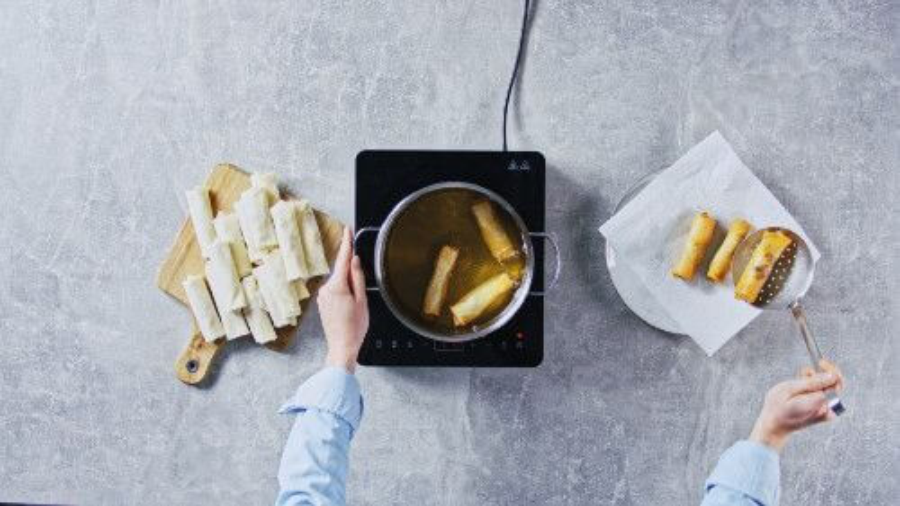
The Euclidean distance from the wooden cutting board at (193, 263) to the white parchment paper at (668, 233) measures 0.73m.
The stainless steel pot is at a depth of 2.21m.
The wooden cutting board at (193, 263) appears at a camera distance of 2.40m.
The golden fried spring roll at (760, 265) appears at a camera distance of 2.26m.
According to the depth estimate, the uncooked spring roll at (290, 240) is 2.33m from the camera.
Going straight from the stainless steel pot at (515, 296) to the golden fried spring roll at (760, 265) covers 0.37m.
